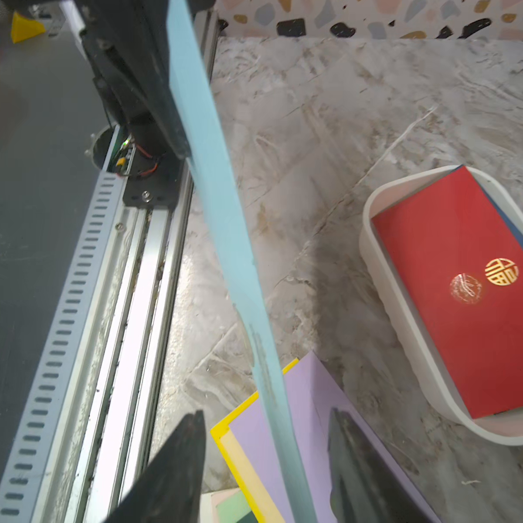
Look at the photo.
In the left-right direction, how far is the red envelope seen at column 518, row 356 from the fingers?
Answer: The arm's lateral step to align the jaws with the red envelope is 233 mm right.
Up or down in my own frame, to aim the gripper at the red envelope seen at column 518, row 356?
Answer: For pointing at the red envelope seen at column 518, row 356, the required vertical shift in the end effector's frame is down.
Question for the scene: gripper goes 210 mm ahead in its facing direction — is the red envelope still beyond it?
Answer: no
